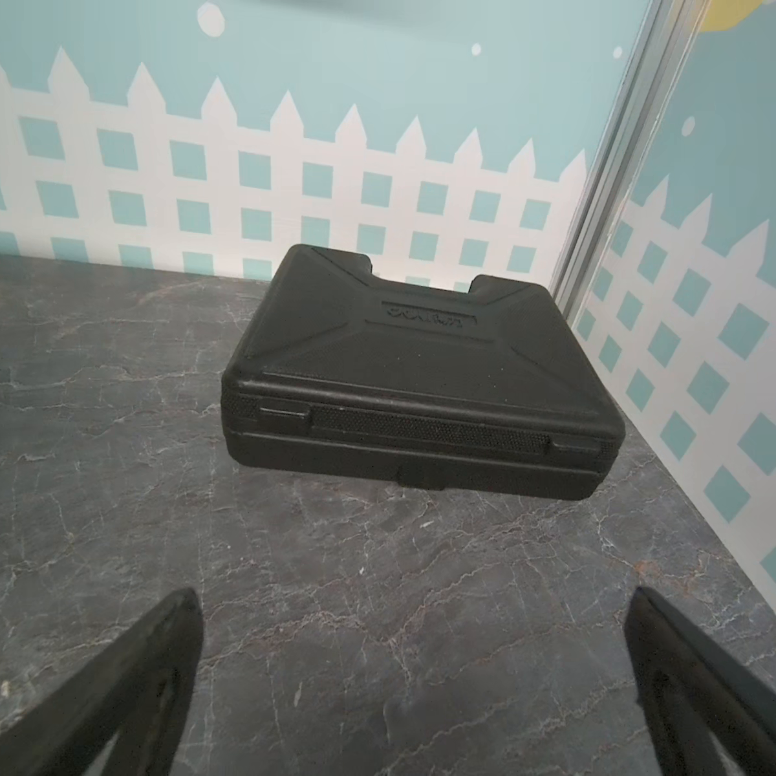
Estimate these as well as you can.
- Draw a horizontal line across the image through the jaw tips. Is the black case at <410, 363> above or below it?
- Above
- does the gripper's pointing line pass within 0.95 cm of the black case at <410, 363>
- No
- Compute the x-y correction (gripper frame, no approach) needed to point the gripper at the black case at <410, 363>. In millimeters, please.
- 5 mm to the left, 22 mm down
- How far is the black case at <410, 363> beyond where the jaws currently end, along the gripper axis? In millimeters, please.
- 172 mm
